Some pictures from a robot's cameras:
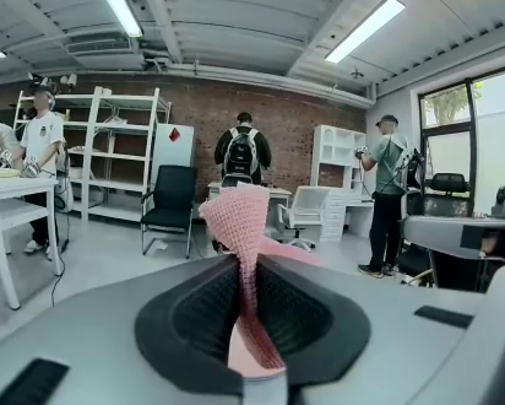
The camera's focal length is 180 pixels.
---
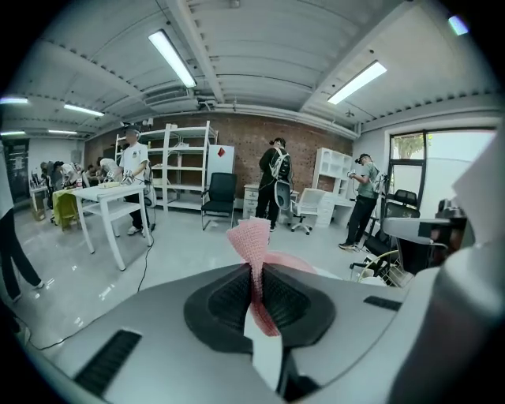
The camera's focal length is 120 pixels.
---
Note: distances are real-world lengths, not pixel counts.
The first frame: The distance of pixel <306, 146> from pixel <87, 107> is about 3.90 m.
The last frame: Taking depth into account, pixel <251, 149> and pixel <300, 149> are 1.20 m apart.
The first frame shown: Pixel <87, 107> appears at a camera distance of 2.24 m.
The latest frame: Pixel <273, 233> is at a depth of 2.05 m.
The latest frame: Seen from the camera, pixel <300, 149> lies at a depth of 2.68 m.
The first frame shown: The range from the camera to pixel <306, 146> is 3.01 m.
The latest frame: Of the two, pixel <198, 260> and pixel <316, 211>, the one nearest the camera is pixel <198, 260>.
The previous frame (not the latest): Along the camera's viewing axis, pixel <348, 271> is 1.92 m out.
